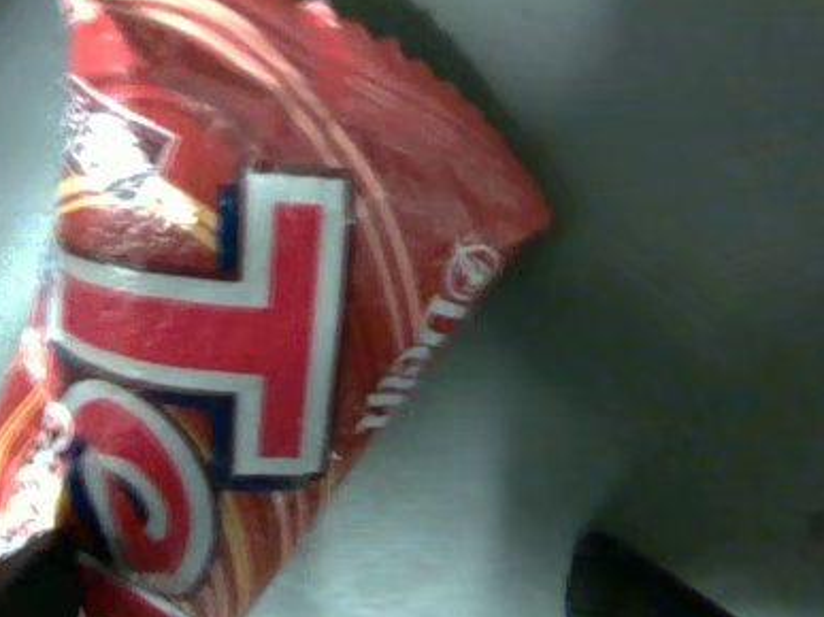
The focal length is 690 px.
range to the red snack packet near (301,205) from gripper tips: 5 centimetres.
